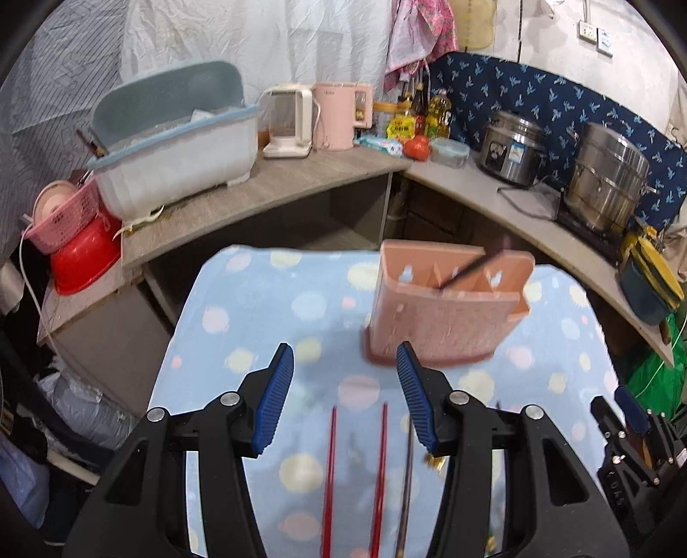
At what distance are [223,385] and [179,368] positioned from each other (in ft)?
0.241

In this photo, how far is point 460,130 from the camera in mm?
1119

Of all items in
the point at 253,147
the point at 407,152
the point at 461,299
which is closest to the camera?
the point at 461,299

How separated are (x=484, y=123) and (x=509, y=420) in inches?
53.76

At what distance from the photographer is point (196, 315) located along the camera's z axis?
1.170ft

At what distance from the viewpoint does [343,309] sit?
0.376m

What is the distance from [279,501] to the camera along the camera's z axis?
0.633 ft

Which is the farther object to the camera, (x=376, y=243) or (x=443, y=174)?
(x=376, y=243)

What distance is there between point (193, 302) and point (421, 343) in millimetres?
340

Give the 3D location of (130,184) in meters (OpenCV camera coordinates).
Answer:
(-0.422, -0.186, 0.371)

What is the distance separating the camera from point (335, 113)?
0.714 metres

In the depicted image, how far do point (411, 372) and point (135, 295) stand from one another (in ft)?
1.966

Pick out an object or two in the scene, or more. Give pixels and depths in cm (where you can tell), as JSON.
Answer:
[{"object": "red bowl", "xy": [84, 262]}, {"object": "white dish tub", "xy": [180, 159], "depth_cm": 42.3}, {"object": "wooden counter", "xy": [266, 193], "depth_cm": 53.9}, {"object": "dark chopstick", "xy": [406, 485], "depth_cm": 21.0}]

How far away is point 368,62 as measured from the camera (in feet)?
2.740

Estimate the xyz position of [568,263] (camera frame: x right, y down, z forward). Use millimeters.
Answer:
(562, -37, 482)

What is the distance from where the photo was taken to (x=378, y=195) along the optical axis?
2.862 feet

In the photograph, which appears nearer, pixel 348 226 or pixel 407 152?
pixel 407 152

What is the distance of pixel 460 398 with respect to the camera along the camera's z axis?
0.073 meters
